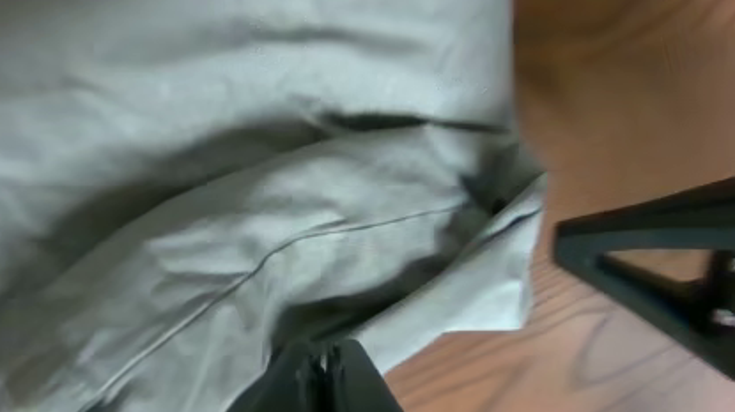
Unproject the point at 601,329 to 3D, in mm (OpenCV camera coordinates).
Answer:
(160, 85, 415)

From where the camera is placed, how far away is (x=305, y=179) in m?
0.213

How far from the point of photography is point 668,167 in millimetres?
436

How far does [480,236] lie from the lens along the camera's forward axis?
0.257 m

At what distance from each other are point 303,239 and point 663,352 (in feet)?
1.213

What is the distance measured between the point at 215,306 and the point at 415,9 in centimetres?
15.4

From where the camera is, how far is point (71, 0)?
0.185 meters

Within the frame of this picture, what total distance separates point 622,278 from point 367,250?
9.8 centimetres

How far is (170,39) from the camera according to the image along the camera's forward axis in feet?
0.669

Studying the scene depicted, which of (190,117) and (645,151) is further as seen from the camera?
(645,151)

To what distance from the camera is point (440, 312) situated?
0.238 metres

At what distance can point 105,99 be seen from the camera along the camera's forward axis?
0.647ft

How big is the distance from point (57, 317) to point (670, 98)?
422mm

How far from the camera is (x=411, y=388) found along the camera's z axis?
12.72 inches

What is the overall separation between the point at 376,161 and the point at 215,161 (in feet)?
0.213

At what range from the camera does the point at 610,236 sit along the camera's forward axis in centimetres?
22.3

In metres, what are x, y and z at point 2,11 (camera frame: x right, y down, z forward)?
(-0.120, -0.064, 0.176)

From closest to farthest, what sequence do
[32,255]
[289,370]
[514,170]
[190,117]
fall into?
[289,370] < [32,255] < [190,117] < [514,170]

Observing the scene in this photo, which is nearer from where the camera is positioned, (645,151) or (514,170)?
(514,170)

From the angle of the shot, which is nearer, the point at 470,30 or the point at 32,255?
the point at 32,255

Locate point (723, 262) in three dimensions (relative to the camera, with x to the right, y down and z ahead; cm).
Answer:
(13.1, 2.1, 22.4)

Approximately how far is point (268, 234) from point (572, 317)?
0.878ft

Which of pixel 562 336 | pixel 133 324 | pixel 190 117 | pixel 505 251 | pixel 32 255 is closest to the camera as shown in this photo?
pixel 133 324
